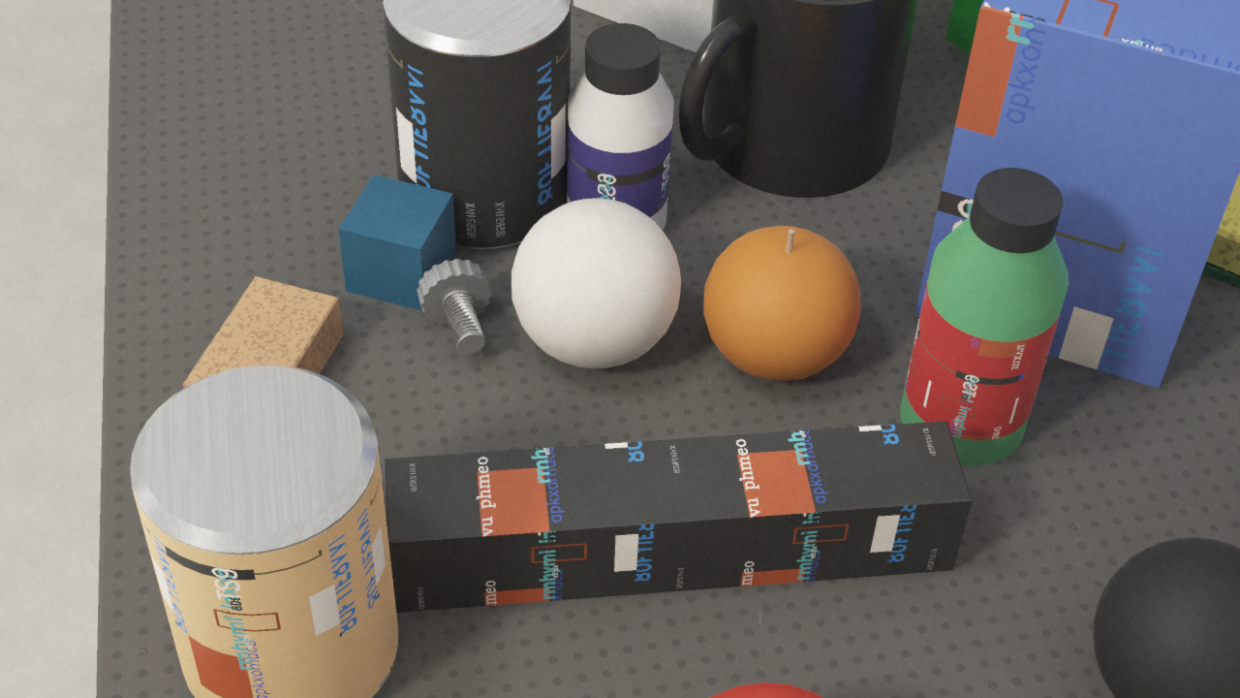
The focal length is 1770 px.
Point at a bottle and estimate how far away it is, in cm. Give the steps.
Location: (989, 317)
Edge pixels: (924, 297), (1053, 334)
Apparent size = √((1053 − 924)² + (334 − 297)²) = 134 px
Physical size ≈ 4.7 cm
Depth = focal length × physical size / apparent size = 1770 × 4.7 / 134 = 62.1 cm
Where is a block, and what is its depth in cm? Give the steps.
Location: (395, 239)
Edge pixels: (382, 300), (411, 184)
Apparent size = √((411 − 382)² + (300 − 184)²) = 120 px
Physical size ≈ 4.9 cm
Depth = focal length × physical size / apparent size = 1770 × 4.9 / 120 = 72.3 cm
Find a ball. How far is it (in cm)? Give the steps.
Location: (596, 283)
Edge pixels: (511, 283), (680, 283)
Apparent size = 680 − 511 = 169 px
Physical size ≈ 6.5 cm
Depth = focal length × physical size / apparent size = 1770 × 6.5 / 169 = 68.1 cm
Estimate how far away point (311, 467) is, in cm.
53.0
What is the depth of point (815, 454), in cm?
62.7
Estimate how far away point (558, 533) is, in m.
0.603
